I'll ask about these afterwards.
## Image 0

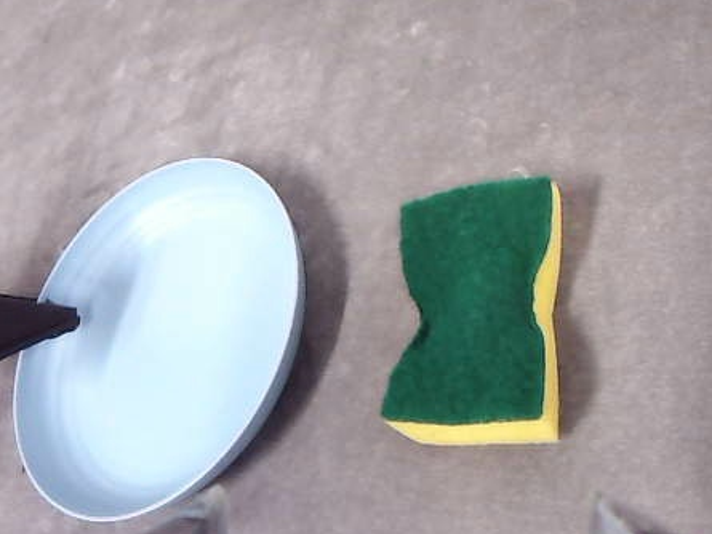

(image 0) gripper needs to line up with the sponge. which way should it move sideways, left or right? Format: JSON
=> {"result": "right"}
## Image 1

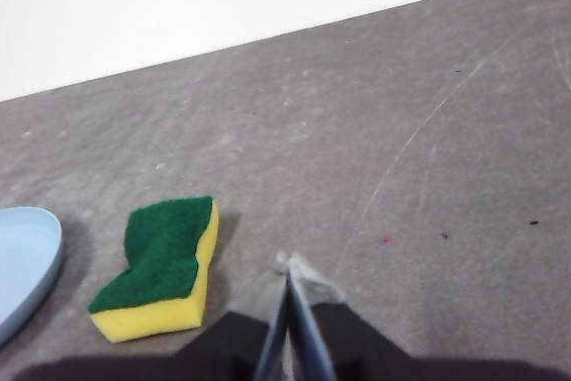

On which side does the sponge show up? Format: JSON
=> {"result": "left"}
